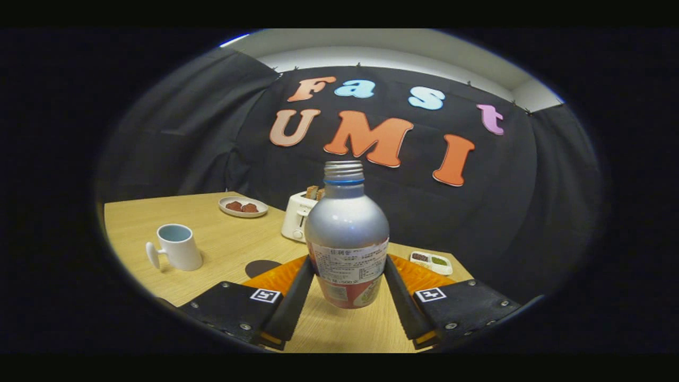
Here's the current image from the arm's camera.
**Depth reading at the surface at (470,185)? I need it in cm.**
Estimated at 66.4 centimetres.

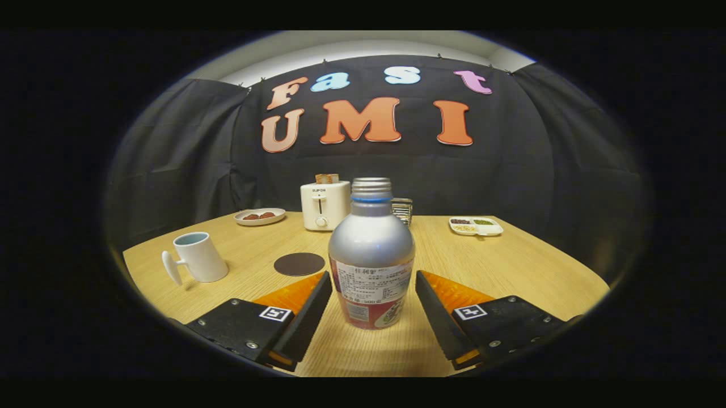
**Depth reading at the surface at (249,174)? I need it in cm.**
Estimated at 89.5 centimetres.

